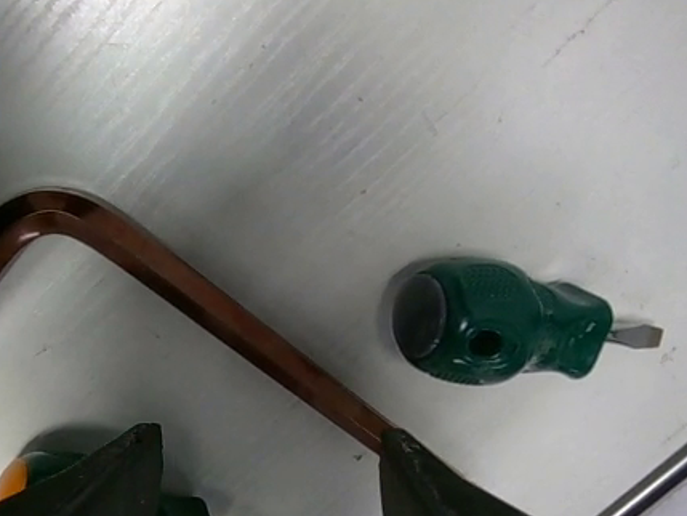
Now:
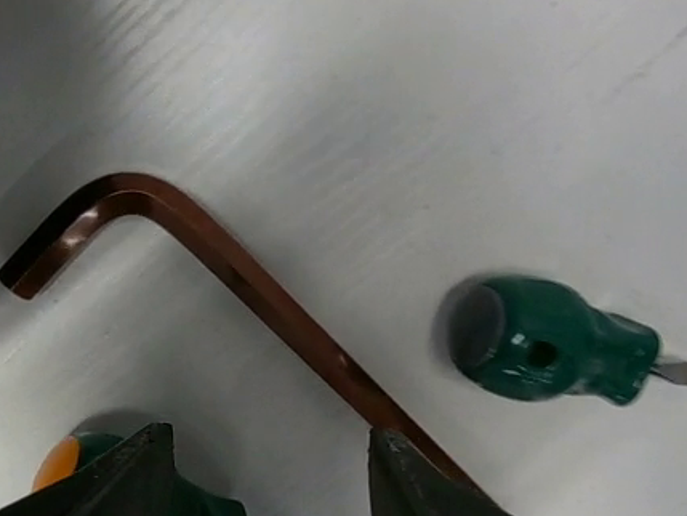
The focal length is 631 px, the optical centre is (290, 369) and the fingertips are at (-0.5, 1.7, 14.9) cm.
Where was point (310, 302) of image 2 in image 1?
[251, 300]
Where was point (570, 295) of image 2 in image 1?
[515, 277]
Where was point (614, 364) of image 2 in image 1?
[564, 342]
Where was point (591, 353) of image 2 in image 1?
[540, 333]
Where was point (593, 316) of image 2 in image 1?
[539, 295]
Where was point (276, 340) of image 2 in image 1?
[220, 344]
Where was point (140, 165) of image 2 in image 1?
[54, 180]
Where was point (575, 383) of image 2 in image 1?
[526, 363]
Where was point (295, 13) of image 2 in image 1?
[199, 0]
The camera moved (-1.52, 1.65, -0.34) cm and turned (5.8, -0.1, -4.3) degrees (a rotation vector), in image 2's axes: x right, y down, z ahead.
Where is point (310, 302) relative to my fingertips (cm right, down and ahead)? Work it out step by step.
In image 1: (251, 300)
Lens distortion: small
With the camera's turn undone = (251, 300) rotated by (-5.8, 0.1, 4.3) degrees = (255, 361)
Disparity in y = 361 - 302 = 59 px
Pixels from centre = 361 - 369 = -8 px
Depth = (focal length * move down - pixels from centre * move ahead) / disparity = (631 * 1.65 - (-8) * (-0.34)) / 59 = (1041.15 - 2.72) / 59 = 1038.43 / 59 = 17.6 cm
Right of the camera = (x - centre x) * depth / focal length = (310 - 290) * 17.6 / 631 = 0.6 cm
Down from the camera = (y - centre y) * depth / focal length = (302 - 369) * 17.6 / 631 = -1.9 cm
From the fingertips = (right, down, depth) - fingertips = (0.6, -1.9, 17.6) - (-0.5, 1.7, 14.9) = (1.1, -3.6, 2.7) cm
Between the fingers? no
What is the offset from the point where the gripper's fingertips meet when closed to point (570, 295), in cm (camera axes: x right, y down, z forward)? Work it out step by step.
In image 1: (515, 277)
Lens distortion: small
With the camera's turn undone = (515, 277) rotated by (-5.8, 0.1, 4.3) degrees = (518, 358)
Disparity in y = 358 - 295 = 63 px
Pixels from centre = 358 - 369 = -11 px
Depth = (focal length * move down - pixels from centre * move ahead) / disparity = (631 * 1.65 - (-11) * (-0.34)) / 63 = (1041.15 - 3.74) / 63 = 1037.41 / 63 = 16.5 cm
Right of the camera = (x - centre x) * depth / focal length = (570 - 290) * 16.5 / 631 = 7.3 cm
Down from the camera = (y - centre y) * depth / focal length = (295 - 369) * 16.5 / 631 = -1.9 cm
From the fingertips = (right, down, depth) - fingertips = (7.3, -1.9, 16.5) - (-0.5, 1.7, 14.9) = (7.8, -3.6, 1.6) cm
Between the fingers? no
